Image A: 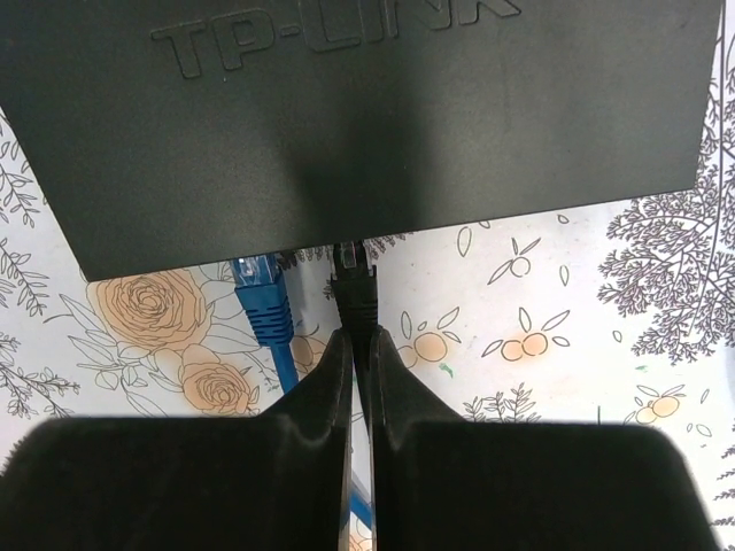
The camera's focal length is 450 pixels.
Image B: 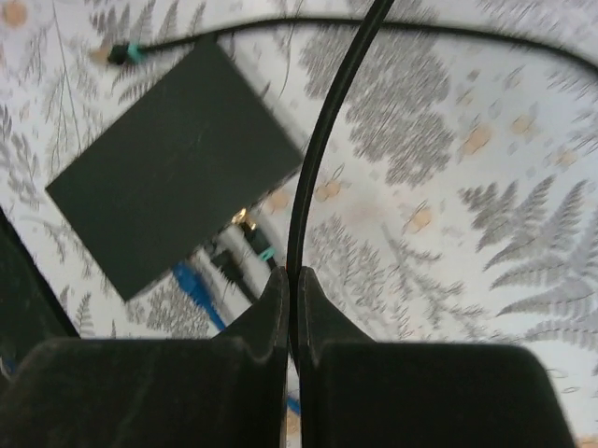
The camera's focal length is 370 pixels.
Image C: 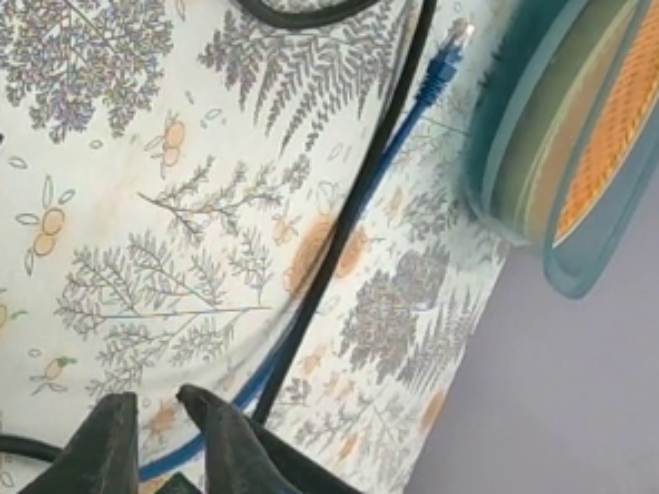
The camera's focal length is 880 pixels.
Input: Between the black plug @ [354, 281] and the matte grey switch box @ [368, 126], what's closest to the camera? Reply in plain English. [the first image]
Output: The matte grey switch box is nearer the lens.
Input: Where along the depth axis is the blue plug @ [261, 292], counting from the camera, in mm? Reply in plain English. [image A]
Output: Depth: 136 mm.
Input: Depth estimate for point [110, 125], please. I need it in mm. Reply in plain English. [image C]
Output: 280 mm from the camera.
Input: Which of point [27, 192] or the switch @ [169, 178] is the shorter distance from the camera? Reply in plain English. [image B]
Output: The closer one is the switch @ [169, 178].
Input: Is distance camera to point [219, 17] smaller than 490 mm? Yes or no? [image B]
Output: Yes
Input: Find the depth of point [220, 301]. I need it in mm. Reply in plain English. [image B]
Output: It's about 265 mm away.
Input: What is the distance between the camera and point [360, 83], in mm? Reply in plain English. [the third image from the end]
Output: I'd say 99 mm.
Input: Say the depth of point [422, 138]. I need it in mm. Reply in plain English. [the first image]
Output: Point [422, 138] sits about 104 mm away.
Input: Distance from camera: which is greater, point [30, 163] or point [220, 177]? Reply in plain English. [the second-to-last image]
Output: The farther one is point [30, 163].
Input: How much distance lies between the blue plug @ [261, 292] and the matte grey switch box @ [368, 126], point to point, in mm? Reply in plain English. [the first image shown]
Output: Estimated: 60 mm.
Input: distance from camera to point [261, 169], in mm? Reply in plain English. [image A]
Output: It's about 108 mm away.
